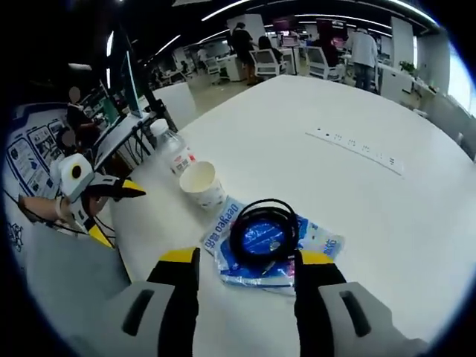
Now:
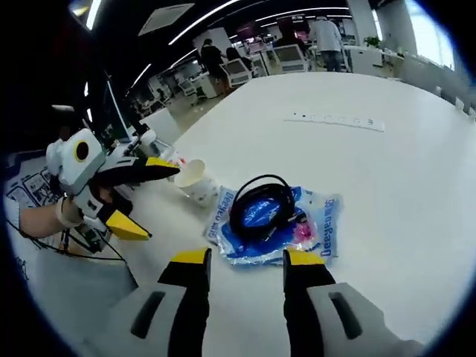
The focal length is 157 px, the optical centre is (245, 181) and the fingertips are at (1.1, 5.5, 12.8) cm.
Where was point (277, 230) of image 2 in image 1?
[276, 264]
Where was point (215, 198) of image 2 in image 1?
[219, 206]
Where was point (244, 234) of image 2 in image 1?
[241, 256]
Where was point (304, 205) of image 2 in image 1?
[306, 239]
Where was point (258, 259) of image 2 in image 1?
[249, 281]
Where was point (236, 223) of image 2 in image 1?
[236, 241]
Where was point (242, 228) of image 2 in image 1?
[241, 250]
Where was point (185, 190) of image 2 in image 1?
[190, 193]
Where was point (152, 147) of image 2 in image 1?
[161, 137]
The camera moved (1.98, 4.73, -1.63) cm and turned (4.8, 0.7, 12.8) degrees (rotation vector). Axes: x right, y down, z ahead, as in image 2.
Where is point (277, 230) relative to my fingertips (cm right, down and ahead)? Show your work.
In image 1: (276, 264)
Lens distortion: too large to triangulate
Estimated depth ≈ 18.5 cm
Right of the camera ≈ 4.0 cm
Down from the camera ≈ 6.1 cm
From the fingertips = (right, down, depth) - fingertips = (4.0, 6.1, 18.5) - (1.1, 5.5, 12.8) = (2.9, 0.6, 5.7) cm
Between the fingers? no
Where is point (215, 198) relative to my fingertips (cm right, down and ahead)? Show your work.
In image 1: (219, 206)
Lens distortion: small
Corrected for the turn = (219, 206) rotated by (-4.8, -0.7, -12.8) degrees = (224, 225)
Disparity in y = 225 - 198 = 27 px
Pixels from centre = 225 - 181 = 44 px
Depth = (focal length * move down - pixels from centre * move ahead) / disparity = (157 * 4.73 - 44 * (-1.63)) / 27 = (742.61 - (-71.72)) / 27 = 814.33 / 27 = 30.2 cm
Right of the camera ≈ -5.9 cm
Down from the camera ≈ 3.4 cm
From the fingertips = (right, down, depth) - fingertips = (-5.9, 3.4, 30.2) - (1.1, 5.5, 12.8) = (-7.0, -2.1, 17.4) cm
Between the fingers? no
